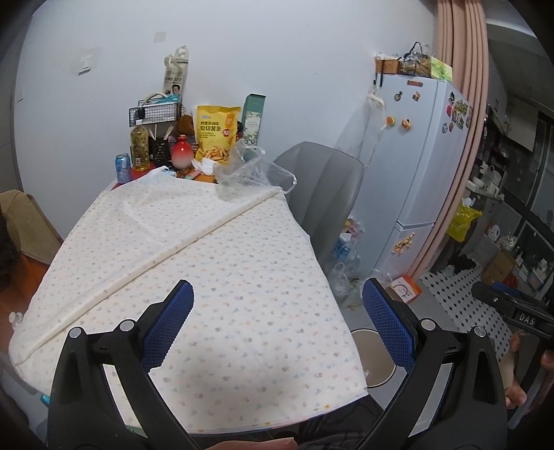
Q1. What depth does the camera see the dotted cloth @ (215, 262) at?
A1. 43.4 centimeters

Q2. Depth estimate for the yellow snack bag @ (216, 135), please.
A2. 85.7 centimeters

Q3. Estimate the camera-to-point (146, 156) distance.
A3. 80.1 centimeters

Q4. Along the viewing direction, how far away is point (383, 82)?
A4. 100.3 centimeters

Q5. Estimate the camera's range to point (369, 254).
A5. 131.4 centimeters

